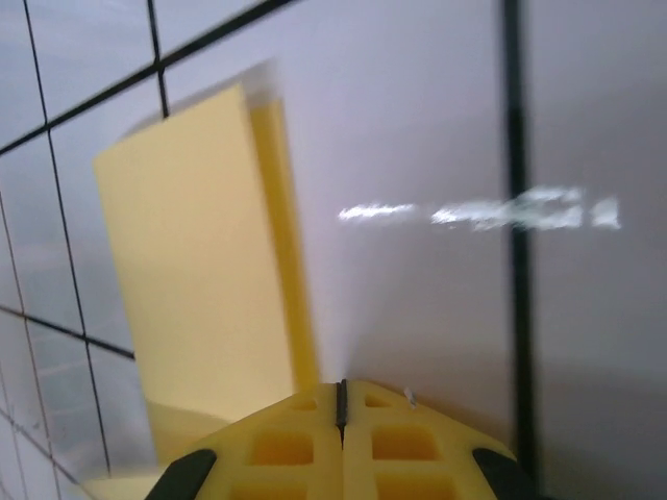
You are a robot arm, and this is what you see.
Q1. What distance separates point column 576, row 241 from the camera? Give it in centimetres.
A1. 6.2

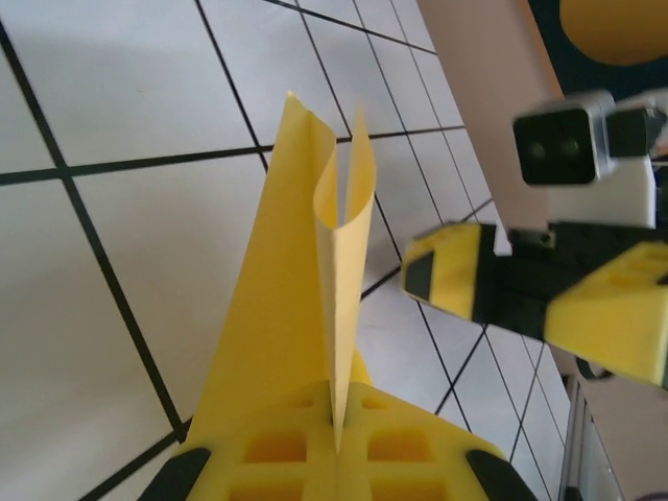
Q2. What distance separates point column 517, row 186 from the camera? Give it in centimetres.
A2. 59.1

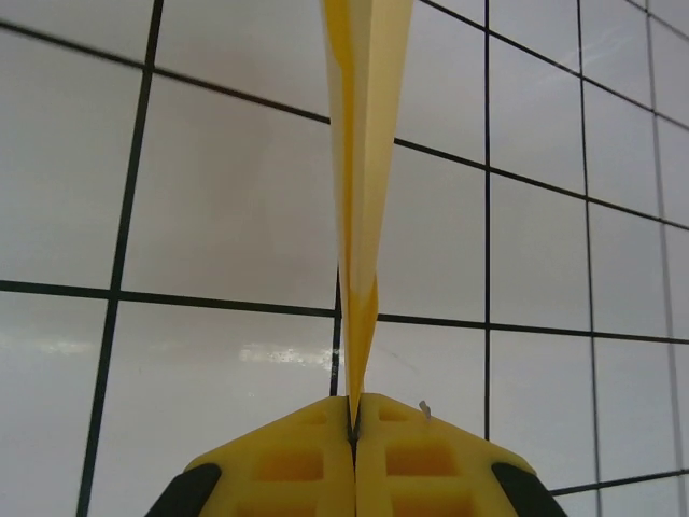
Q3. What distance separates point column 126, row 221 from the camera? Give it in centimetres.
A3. 17.4

